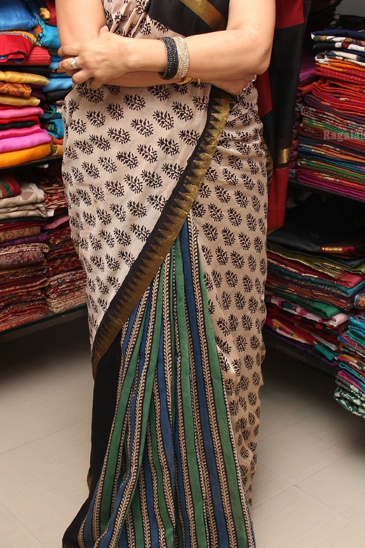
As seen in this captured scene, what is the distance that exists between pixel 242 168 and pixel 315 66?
618 mm

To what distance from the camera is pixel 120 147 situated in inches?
72.3

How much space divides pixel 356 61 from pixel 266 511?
3.95 feet

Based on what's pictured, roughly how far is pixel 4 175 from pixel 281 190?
0.93m

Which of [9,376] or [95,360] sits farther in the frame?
[9,376]

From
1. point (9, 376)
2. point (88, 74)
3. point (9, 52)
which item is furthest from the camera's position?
point (9, 376)

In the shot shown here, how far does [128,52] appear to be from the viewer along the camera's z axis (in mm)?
1608

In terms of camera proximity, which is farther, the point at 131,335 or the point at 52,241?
the point at 52,241

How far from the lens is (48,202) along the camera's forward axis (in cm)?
272

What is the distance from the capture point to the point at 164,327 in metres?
1.88

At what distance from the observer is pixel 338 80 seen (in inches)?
91.3

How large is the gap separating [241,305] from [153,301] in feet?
0.80

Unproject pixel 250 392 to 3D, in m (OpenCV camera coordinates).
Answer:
(0.16, 0.29, 2.10)

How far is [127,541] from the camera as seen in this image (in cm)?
199

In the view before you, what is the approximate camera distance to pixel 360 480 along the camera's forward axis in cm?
238

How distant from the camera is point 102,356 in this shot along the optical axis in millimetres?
1988

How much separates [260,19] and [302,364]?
1520 millimetres

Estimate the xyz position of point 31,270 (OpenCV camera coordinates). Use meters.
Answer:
(-0.49, -0.01, 2.74)

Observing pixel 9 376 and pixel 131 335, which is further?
pixel 9 376

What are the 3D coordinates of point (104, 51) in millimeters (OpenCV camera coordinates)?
(-150, -427, 1609)

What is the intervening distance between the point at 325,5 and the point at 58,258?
1.17 m

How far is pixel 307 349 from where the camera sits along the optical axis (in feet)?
8.57

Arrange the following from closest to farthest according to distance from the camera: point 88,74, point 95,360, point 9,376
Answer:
point 88,74 → point 95,360 → point 9,376
